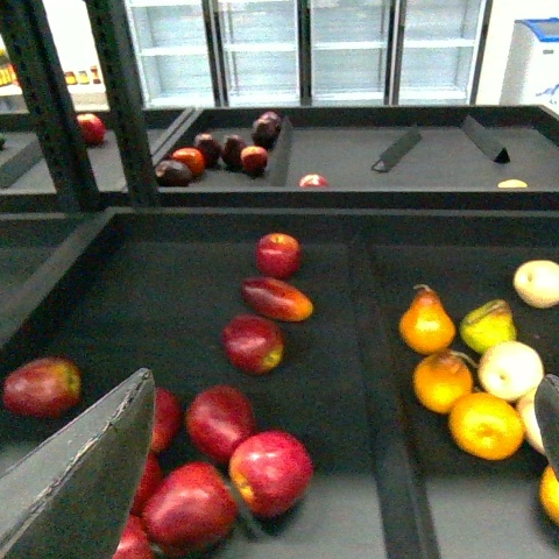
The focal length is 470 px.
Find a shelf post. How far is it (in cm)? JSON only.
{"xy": [22, 26], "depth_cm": 77.4}
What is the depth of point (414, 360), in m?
0.665
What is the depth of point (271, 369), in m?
0.662
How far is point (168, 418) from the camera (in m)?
0.545
